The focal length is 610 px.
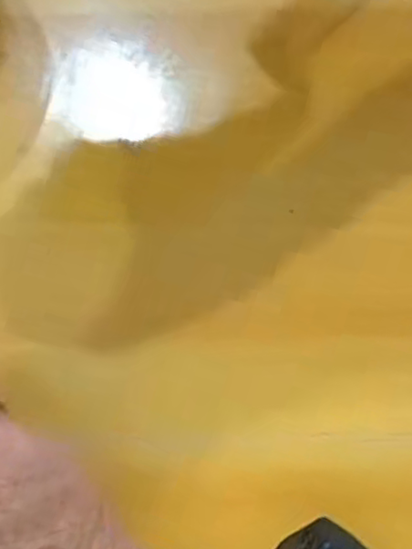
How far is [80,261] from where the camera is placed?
0.262 m

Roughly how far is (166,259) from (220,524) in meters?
0.111

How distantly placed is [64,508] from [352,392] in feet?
0.422

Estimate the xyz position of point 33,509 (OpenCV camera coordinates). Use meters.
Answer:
(-0.052, 0.071, 0.176)

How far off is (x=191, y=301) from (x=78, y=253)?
0.174ft

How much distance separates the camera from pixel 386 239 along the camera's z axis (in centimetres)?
26.5

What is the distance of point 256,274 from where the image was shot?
26.4cm

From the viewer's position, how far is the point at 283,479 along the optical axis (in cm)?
23.5

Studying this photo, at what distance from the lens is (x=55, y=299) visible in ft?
0.844

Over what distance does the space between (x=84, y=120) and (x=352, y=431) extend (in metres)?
0.180

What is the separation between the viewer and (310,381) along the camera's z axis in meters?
0.253

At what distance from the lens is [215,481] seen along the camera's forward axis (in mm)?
231

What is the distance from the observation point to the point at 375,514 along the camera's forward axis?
0.233m

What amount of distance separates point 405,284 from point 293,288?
4.7cm

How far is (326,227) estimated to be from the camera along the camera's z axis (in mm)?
268

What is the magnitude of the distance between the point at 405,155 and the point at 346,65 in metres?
0.050

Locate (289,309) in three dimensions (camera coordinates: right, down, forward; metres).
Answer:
(0.036, 0.016, 0.261)

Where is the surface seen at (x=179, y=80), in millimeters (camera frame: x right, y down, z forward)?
(-13, -88, 286)
